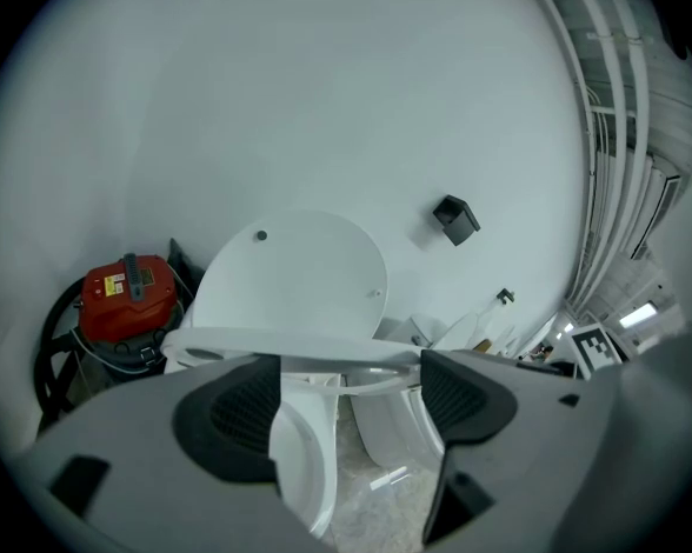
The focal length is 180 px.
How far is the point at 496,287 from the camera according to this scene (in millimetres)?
1109

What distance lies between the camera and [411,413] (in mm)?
612

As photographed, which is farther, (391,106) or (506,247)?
(506,247)

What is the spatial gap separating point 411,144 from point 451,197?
0.835 ft

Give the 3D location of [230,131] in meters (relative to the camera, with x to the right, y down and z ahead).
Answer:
(-0.324, -0.398, 0.354)

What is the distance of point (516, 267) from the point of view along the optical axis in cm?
103.5

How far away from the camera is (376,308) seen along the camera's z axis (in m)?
0.390

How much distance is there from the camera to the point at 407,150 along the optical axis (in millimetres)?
482

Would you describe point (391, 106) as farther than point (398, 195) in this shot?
No

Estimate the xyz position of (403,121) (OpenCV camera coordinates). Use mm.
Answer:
(175, -477, 425)

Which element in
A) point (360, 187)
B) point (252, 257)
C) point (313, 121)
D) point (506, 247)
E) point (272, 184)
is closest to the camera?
point (252, 257)

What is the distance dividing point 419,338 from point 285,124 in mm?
915

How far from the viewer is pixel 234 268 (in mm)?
265

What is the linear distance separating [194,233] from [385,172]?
67.5cm

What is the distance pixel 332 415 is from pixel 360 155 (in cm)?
74.2

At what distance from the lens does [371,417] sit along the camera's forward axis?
0.793 metres

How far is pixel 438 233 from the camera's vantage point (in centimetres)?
70.6

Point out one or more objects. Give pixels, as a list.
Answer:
- toilet seat [292,348]
